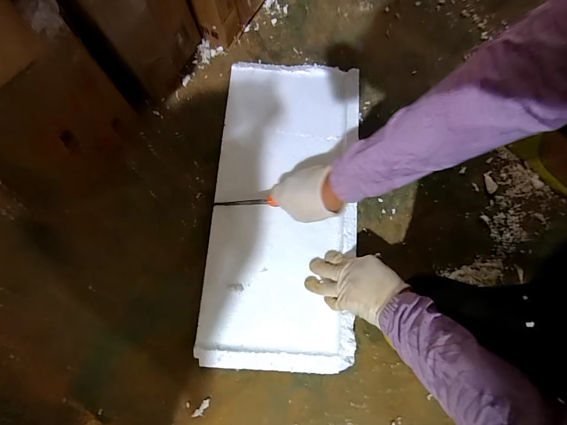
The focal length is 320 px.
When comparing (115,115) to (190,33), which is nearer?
(115,115)

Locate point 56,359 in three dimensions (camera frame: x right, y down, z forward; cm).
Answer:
(-34.0, 22.1, 47.5)

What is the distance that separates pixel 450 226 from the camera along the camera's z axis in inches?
21.30

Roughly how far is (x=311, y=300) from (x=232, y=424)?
21.0 cm

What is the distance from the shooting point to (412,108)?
30.0cm

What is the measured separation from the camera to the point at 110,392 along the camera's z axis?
1.530ft

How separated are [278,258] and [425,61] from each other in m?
0.478

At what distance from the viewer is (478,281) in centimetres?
50.5

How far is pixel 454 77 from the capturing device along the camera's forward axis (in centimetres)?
27.4

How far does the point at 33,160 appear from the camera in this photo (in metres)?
0.450

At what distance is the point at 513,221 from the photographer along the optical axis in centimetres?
54.1

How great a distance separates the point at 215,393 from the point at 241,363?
65 millimetres

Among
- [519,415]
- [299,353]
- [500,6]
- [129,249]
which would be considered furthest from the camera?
[500,6]

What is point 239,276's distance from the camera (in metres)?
0.483

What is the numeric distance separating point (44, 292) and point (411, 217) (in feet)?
1.979

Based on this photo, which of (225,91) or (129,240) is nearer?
(129,240)

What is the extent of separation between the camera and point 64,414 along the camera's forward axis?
0.457m

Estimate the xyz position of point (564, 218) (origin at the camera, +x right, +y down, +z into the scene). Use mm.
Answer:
(476, 10, 536)

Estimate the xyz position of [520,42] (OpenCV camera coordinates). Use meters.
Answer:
(0.171, -0.123, 0.228)

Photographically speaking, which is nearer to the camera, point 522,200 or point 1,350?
point 1,350

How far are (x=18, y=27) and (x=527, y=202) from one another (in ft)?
2.355

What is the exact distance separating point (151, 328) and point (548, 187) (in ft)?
2.332

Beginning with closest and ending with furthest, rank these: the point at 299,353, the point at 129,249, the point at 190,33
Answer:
the point at 299,353 < the point at 129,249 < the point at 190,33
